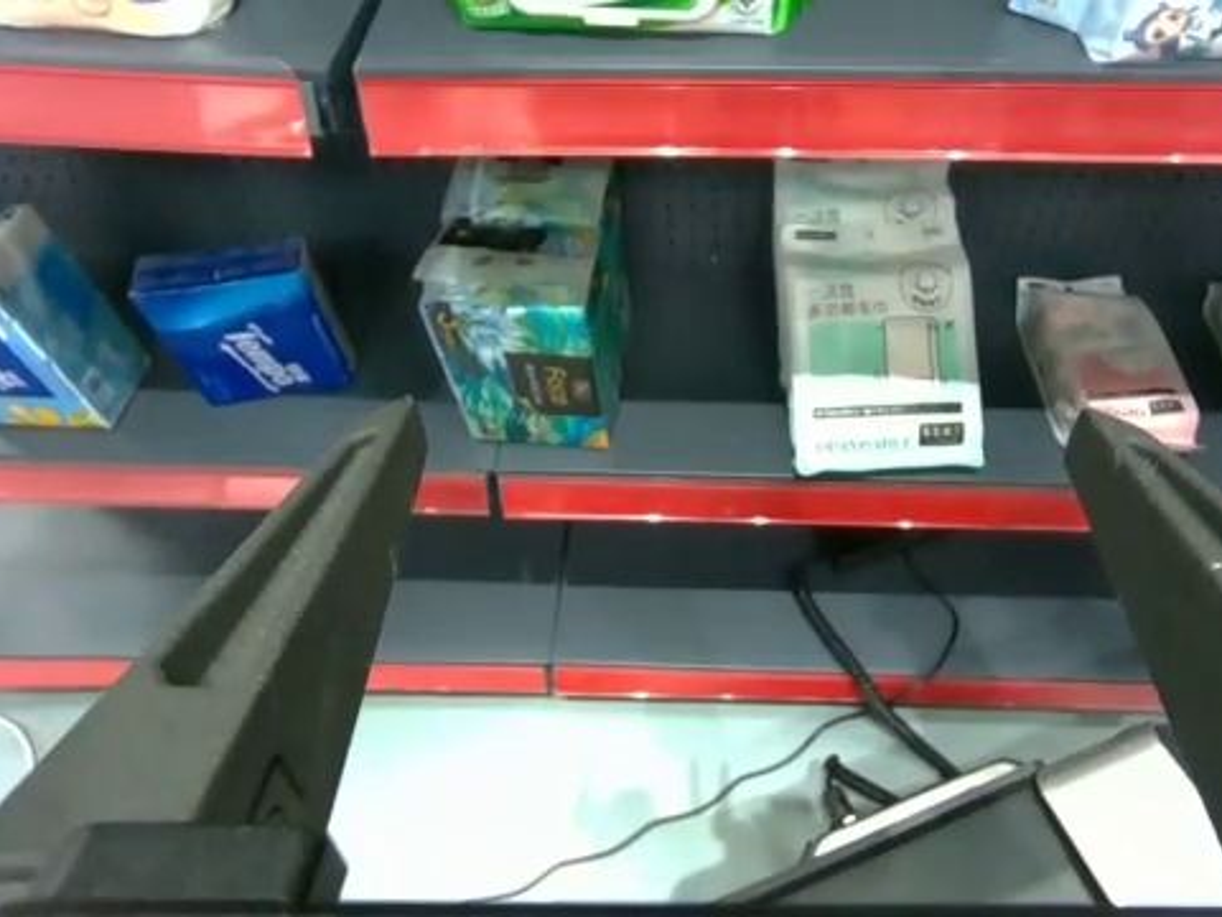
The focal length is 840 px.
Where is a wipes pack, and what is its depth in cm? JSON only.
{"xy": [874, 271], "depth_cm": 77.8}
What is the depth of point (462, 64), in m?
0.443
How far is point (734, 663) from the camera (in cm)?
105.2
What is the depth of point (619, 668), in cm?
105.7
